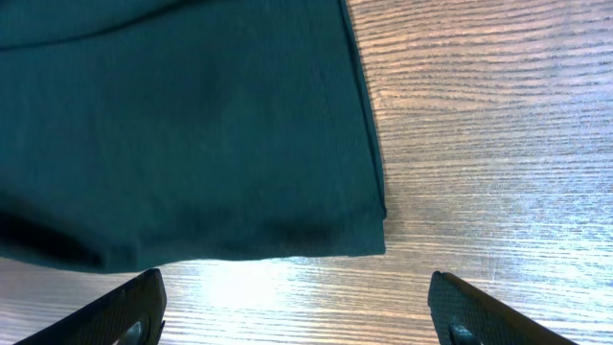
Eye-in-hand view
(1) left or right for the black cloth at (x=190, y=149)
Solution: Looks like left.
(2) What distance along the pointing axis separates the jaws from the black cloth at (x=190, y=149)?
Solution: 106 mm from the fingertips.
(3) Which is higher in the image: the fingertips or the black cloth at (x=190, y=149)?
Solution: The black cloth at (x=190, y=149) is higher in the image.
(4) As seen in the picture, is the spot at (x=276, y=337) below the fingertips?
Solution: Yes.
